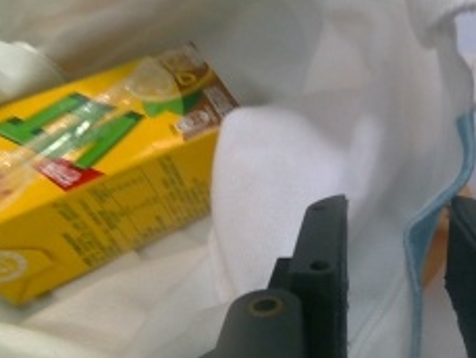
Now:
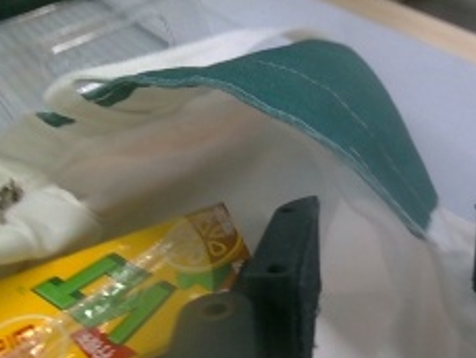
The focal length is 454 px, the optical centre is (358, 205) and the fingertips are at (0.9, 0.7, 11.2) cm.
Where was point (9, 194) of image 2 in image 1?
out of view
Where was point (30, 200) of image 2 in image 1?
out of view
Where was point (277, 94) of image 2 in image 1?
out of view
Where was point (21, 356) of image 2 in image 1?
out of view
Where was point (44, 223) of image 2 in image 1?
out of view
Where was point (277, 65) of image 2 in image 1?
out of view
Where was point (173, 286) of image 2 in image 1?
[140, 114]
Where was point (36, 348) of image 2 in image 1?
out of view
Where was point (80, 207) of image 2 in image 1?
[34, 52]
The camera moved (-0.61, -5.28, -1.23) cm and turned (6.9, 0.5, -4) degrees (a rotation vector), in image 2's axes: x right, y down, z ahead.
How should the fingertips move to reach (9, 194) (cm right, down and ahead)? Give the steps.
Same point in image 1: out of view, so can't triangulate
Estimated depth ≈ 21.7 cm
Right of the camera ≈ -16.9 cm
Down from the camera ≈ -0.5 cm
Offset = (right, down, depth) − fingertips = (-16.9, -0.5, 21.7) − (0.9, 0.7, 11.2) = (-17.8, -1.2, 10.5) cm
Would closing now pinch that exact spot? no
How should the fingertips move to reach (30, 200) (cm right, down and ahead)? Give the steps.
Same point in image 1: out of view, so can't triangulate
Estimated depth ≈ 21.1 cm
Right of the camera ≈ -15.5 cm
Down from the camera ≈ -0.2 cm
Offset = (right, down, depth) − fingertips = (-15.5, -0.2, 21.1) − (0.9, 0.7, 11.2) = (-16.4, -0.9, 9.9) cm
Would closing now pinch that exact spot? no
